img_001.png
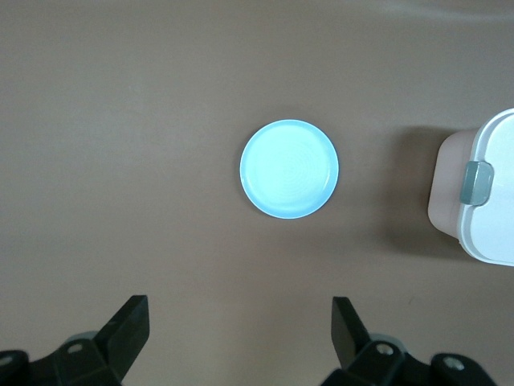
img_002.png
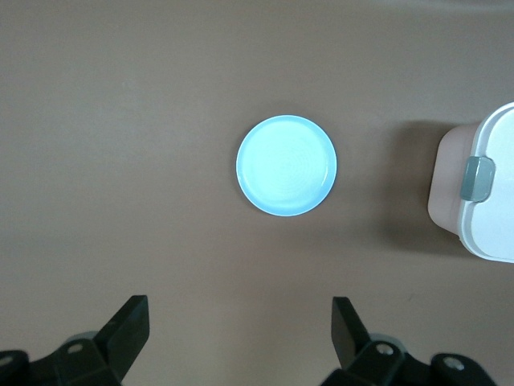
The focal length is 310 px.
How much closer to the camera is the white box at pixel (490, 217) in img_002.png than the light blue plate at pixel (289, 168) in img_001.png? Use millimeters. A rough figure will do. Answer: 142 mm
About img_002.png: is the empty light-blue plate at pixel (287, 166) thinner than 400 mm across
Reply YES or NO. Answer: YES
